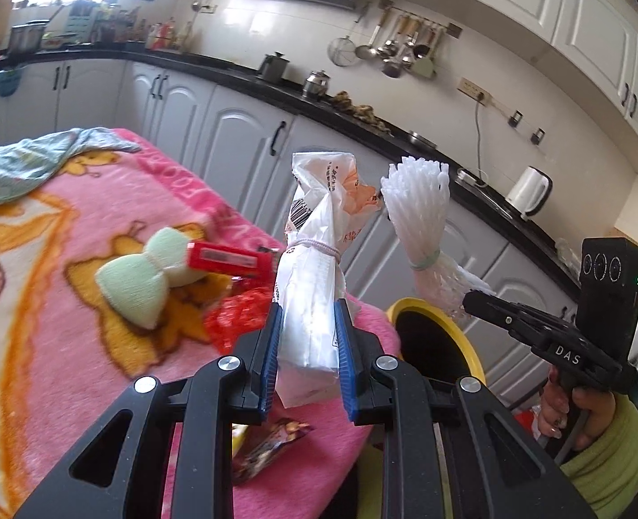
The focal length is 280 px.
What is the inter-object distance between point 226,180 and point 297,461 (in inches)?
40.73

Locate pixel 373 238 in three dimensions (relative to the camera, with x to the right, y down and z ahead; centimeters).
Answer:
(17.6, -6.8, 88.2)

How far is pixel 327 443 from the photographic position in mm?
213

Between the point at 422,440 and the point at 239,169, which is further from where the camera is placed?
the point at 239,169

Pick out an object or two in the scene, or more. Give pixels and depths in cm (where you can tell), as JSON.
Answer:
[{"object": "white plastic bag", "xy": [311, 275], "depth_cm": 13.5}, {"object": "green bow-shaped sponge", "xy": [144, 280], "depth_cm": 22.5}, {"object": "red tube", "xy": [226, 260], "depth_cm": 26.6}, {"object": "pale blue cloth", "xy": [14, 168]}, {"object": "pink blanket", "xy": [59, 320]}, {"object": "yellow-rimmed trash bin", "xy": [434, 347], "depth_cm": 56.9}]

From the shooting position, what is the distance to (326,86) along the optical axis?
1043 millimetres

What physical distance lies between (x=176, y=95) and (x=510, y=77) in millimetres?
1583

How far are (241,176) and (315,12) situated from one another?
42.28 inches

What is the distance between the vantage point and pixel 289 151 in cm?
87.6

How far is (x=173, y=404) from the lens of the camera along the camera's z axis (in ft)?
0.21

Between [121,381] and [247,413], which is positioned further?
[121,381]

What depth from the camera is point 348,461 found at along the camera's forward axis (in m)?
0.20

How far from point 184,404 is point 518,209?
50.02 inches

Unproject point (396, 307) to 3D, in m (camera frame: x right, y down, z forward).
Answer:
(0.143, 0.088, 0.488)

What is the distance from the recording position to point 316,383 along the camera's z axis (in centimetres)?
11.3

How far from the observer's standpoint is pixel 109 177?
0.36 meters

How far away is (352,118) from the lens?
0.93 meters

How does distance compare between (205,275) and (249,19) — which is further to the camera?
(249,19)
